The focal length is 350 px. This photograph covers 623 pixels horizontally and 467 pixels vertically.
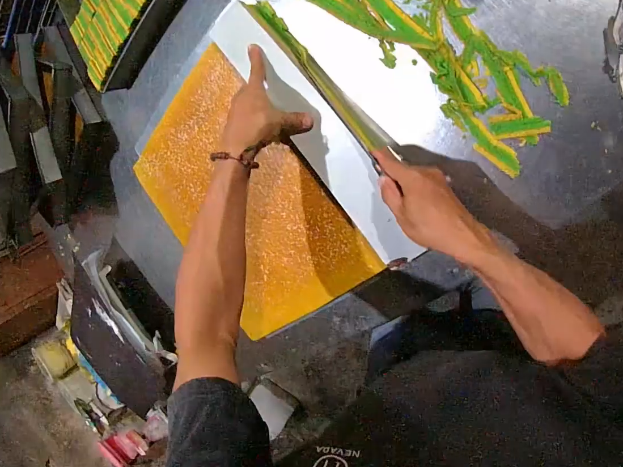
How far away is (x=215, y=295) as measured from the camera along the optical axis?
0.327 m

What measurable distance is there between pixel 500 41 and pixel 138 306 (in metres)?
1.021

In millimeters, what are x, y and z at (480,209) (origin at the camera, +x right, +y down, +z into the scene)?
(221, -30, 418)

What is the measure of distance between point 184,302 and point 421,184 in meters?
0.265

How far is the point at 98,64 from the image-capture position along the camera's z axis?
53.4 cm

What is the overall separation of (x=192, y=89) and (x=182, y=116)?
0.054 meters

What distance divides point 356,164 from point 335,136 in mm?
45

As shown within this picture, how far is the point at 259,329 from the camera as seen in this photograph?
2.098 ft

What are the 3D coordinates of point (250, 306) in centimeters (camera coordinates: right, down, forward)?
(-11.1, 13.2, 62.1)

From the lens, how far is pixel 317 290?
544 millimetres

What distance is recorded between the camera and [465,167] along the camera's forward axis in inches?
16.19

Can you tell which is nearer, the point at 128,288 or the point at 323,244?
the point at 323,244

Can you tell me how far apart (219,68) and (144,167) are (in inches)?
10.52

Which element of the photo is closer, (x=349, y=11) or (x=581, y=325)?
(x=581, y=325)

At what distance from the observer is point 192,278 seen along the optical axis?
33.0cm

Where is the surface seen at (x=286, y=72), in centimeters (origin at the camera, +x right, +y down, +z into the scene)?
(-3.5, -20.9, 42.0)

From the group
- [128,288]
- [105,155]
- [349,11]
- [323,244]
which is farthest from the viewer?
[128,288]

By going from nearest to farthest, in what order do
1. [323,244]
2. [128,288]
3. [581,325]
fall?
1. [581,325]
2. [323,244]
3. [128,288]

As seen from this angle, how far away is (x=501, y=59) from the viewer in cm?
33.5

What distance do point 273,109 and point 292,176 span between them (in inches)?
5.00

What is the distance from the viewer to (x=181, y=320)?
32.2cm

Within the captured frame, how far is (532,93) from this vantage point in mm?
334
